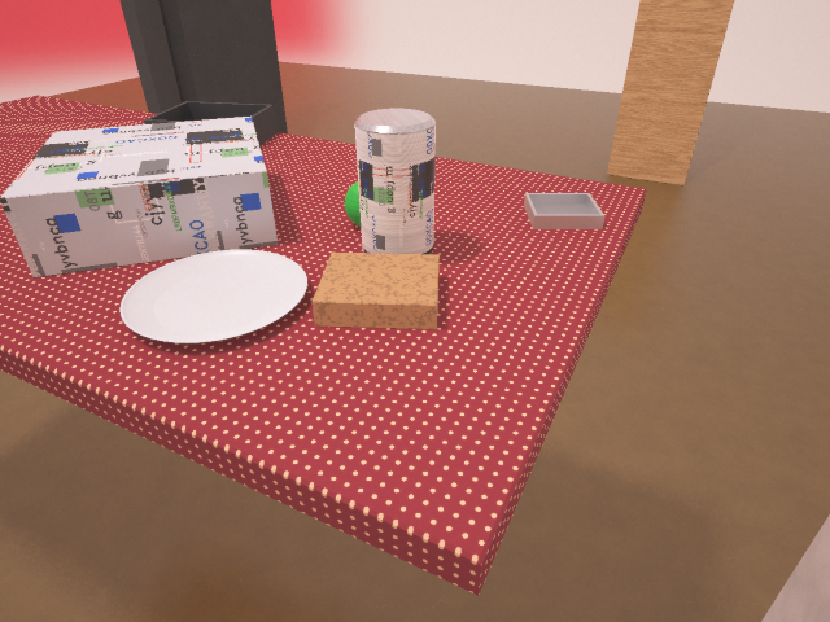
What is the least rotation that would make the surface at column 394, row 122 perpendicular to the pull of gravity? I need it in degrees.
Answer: Approximately 2 degrees
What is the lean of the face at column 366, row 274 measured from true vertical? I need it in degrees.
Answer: Approximately 90 degrees
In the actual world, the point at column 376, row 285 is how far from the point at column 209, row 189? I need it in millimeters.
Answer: Approximately 184 mm
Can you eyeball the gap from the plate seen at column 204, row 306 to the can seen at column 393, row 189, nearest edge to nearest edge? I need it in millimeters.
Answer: Approximately 62 mm
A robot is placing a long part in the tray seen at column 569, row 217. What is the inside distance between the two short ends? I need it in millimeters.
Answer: Approximately 63 mm
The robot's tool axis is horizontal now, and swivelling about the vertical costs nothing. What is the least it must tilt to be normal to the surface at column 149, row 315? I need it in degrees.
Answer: Approximately 75 degrees
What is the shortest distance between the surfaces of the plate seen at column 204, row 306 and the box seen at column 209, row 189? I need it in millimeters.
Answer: Approximately 18 mm
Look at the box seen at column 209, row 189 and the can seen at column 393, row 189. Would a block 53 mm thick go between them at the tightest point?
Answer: Yes
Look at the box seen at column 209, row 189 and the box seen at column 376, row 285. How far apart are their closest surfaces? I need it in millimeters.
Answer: Approximately 84 mm
